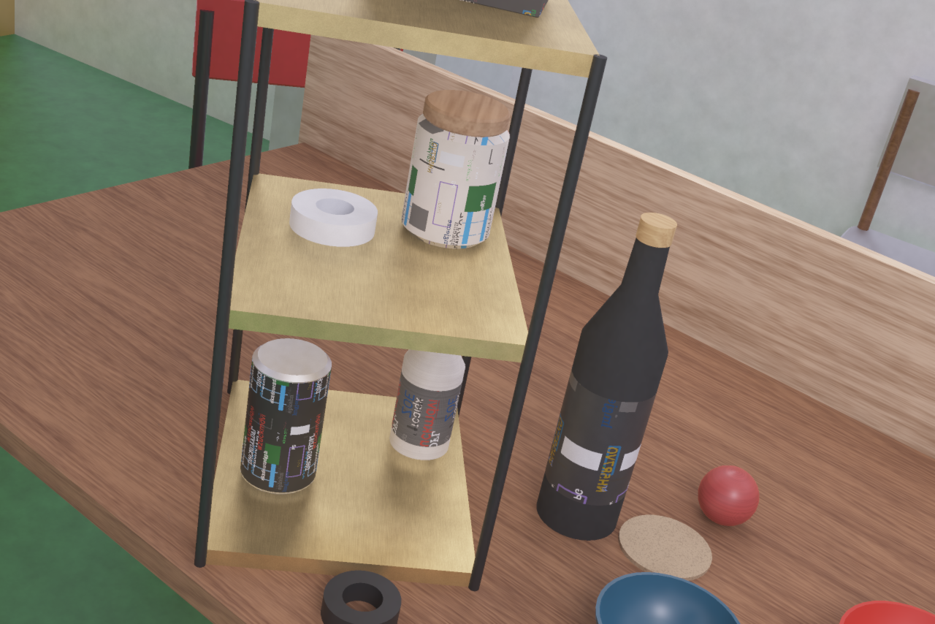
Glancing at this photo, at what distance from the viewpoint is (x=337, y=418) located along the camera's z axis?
112.6 cm

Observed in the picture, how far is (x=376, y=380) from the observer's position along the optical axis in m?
1.226

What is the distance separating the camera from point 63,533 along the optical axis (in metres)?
2.129

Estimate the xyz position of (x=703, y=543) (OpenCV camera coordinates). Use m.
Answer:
(0.216, 0.212, 1.076)

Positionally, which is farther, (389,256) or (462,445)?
(462,445)

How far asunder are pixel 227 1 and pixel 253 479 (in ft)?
4.989

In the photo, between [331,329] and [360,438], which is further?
[360,438]

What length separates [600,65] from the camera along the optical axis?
0.759 meters

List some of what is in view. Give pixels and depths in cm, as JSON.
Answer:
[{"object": "ball", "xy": [728, 495], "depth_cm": 107.9}, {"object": "jar", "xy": [456, 169], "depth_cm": 94.4}]

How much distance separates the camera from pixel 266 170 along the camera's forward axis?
1.655 metres

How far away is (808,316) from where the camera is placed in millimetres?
1337

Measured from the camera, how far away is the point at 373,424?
1127 mm

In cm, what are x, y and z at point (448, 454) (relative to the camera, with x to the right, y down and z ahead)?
(-1.8, 13.4, 110.7)

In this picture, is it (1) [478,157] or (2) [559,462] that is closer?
(1) [478,157]

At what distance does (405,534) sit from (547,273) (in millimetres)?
292

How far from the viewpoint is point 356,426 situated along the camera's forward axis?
1120 mm

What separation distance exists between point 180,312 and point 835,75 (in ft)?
7.059

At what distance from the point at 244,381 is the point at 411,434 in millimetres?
189
